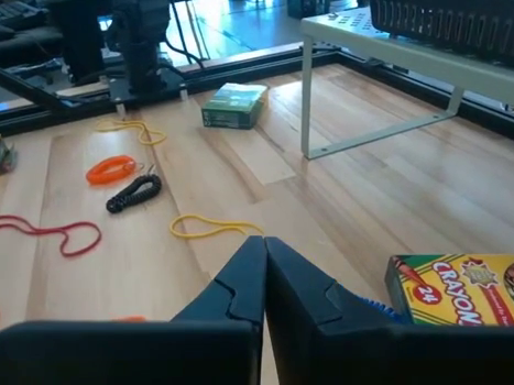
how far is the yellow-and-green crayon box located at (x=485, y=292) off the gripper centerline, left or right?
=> Right: 14.6 cm.
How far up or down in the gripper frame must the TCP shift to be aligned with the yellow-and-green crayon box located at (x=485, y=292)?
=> Down: 8.2 cm.
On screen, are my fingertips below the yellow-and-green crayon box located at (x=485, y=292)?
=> No.
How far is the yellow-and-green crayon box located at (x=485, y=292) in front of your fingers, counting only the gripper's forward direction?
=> 8.8 cm.
